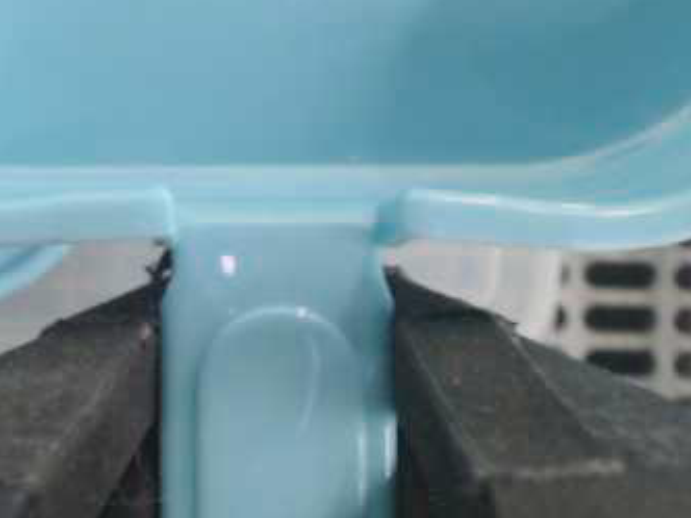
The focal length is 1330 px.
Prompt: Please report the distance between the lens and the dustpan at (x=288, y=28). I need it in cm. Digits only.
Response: 17.1

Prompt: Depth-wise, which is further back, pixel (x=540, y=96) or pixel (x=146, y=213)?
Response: pixel (x=540, y=96)

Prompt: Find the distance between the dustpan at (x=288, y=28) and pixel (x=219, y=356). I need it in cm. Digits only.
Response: 5.4

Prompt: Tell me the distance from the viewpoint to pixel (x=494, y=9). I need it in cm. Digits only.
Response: 17.2

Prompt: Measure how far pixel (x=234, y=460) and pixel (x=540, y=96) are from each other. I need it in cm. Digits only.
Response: 6.8

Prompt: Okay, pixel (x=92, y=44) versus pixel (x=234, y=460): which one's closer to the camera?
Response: pixel (x=234, y=460)

